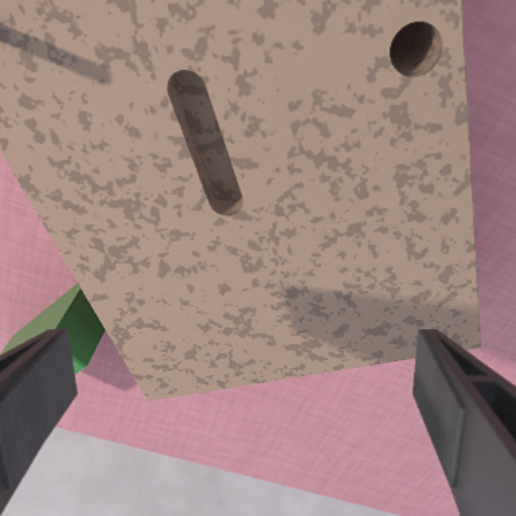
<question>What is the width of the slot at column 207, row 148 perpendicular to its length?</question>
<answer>~1.1 centimeters</answer>
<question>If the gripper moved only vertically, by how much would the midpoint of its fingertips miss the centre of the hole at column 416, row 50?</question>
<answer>~7.2 centimeters</answer>
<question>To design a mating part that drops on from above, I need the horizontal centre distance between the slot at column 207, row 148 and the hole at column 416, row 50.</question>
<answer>~6.2 centimeters</answer>
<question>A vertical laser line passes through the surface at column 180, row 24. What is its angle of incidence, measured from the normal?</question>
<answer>~0 deg</answer>
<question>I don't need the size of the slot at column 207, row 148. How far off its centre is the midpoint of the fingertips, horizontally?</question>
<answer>~3.5 centimeters</answer>
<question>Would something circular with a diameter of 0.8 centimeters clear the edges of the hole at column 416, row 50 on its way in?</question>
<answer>Yep</answer>
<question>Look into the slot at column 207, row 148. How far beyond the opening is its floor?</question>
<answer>~1.0 centimeters</answer>
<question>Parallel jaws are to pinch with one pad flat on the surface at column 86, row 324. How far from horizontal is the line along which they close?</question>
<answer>~0 deg</answer>
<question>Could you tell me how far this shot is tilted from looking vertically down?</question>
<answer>~34 deg</answer>
